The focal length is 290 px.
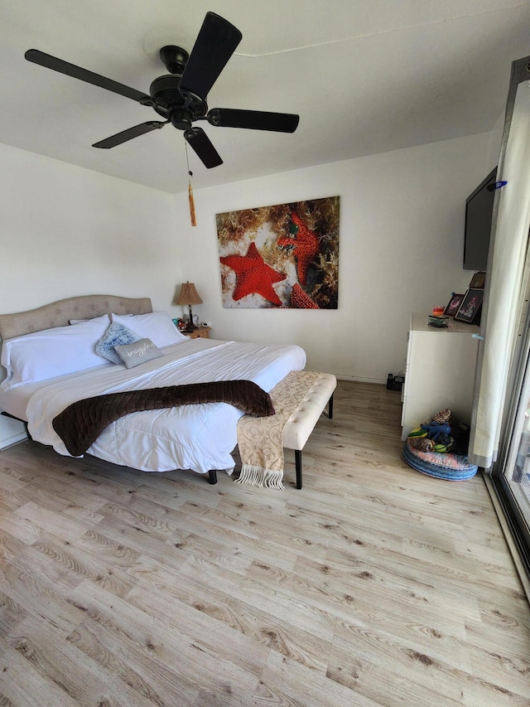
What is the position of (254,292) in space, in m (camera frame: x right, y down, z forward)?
(-0.14, -0.81, 3.88)

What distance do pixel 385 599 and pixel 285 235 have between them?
3.36 meters

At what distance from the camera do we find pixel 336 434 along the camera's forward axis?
97.6 inches

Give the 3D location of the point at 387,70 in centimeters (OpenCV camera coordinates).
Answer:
(73, -168, 172)

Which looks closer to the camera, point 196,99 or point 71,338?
point 196,99

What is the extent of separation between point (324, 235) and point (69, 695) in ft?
12.1

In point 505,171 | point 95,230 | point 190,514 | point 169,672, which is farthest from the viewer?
point 95,230

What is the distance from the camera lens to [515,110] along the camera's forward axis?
4.40 ft

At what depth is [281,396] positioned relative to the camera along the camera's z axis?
2.18m

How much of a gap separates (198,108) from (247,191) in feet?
7.18

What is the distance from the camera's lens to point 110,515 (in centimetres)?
176

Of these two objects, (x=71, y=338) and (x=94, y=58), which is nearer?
(x=94, y=58)

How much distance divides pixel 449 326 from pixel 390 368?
126 centimetres

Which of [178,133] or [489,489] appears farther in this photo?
[178,133]

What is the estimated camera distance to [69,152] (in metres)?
2.65

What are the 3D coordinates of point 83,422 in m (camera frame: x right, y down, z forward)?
(-1.12, 0.42, 1.79)

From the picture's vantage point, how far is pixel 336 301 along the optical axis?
11.3 feet

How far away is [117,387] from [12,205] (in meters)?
1.93

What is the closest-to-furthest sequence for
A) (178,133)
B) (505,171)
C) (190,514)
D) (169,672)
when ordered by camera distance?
(169,672)
(505,171)
(190,514)
(178,133)

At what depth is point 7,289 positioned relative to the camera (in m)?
2.53

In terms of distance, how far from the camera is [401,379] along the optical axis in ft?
10.6

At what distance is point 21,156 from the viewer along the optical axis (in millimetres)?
2529

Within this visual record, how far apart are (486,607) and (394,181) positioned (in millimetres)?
3331
